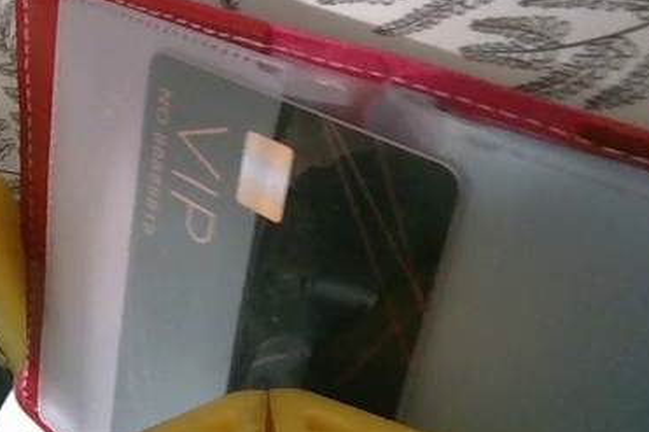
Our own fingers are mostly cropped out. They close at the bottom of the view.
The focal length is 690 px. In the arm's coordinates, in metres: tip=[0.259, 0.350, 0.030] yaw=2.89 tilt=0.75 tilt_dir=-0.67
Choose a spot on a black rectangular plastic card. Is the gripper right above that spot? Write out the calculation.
Black rectangular plastic card: at (308, 249)
Going straight down, the gripper lands at: (308, 395)
Offset right in the picture ≈ 0.001 m
Offset up in the picture ≈ 0.022 m
Picture right, in the arm's axes = (cos(yaw), sin(yaw)) = (cos(2.89), sin(2.89)) = (-0.969, 0.249)
Picture up, in the arm's axes = (-sin(yaw), cos(yaw)) = (-0.249, -0.969)
Move = offset right * picture right + offset up * picture up = 0.001 * (-0.969, 0.249) + 0.022 * (-0.249, -0.969) = (-0.006, -0.021) m
Target = tip + move = (0.259, 0.350) + (-0.006, -0.021) = (0.253, 0.329) m
Distance to move = sqrt((-0.006)^2 + (-0.021)^2) = 0.022 m
Lined up (within 0.02 m)? 0.022 >= 0.02, so no
